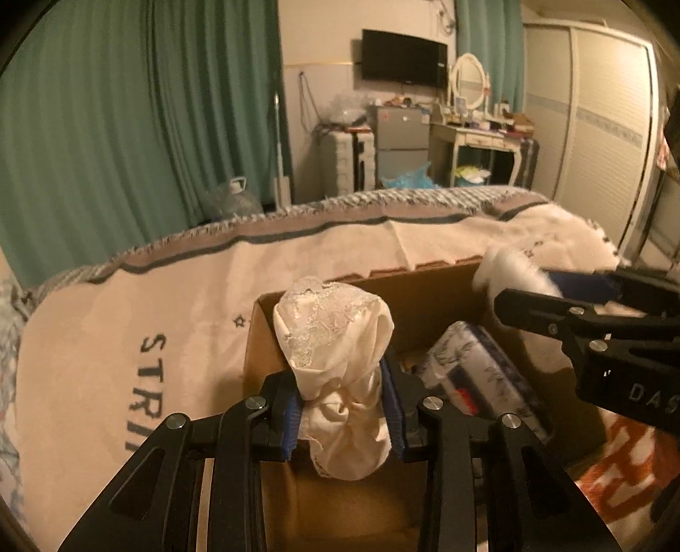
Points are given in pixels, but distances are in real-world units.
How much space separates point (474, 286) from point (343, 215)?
0.949ft

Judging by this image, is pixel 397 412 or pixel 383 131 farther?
pixel 383 131

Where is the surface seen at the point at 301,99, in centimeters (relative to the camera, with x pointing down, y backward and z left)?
(-127.1, -160.4, 27.7)

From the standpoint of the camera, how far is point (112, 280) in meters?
0.330

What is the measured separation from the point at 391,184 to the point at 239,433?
5.226 feet

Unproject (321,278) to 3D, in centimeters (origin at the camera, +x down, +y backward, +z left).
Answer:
(0.3, -34.8, 2.4)

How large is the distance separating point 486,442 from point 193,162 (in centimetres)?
217.4

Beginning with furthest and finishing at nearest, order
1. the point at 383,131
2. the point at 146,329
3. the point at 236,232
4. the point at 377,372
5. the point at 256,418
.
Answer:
1. the point at 383,131
2. the point at 236,232
3. the point at 146,329
4. the point at 377,372
5. the point at 256,418

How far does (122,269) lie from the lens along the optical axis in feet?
1.183

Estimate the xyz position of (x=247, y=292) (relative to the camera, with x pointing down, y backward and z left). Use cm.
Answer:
(2.1, -32.5, 11.8)

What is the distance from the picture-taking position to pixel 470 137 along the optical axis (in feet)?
5.215

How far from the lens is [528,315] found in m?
0.100

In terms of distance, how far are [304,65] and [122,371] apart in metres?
2.024

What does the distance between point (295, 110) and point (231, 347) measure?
1.890m

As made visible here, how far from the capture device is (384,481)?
16.0 centimetres

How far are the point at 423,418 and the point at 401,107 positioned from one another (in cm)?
184.6

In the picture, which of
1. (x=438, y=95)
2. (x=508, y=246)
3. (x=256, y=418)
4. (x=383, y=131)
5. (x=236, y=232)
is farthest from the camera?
(x=438, y=95)

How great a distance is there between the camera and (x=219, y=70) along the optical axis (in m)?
1.330

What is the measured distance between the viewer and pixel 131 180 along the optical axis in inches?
40.75

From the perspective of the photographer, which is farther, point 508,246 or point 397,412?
point 508,246

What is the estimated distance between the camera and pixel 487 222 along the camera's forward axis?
419 millimetres

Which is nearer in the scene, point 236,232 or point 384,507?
point 384,507

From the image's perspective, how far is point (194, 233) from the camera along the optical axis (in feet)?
1.394
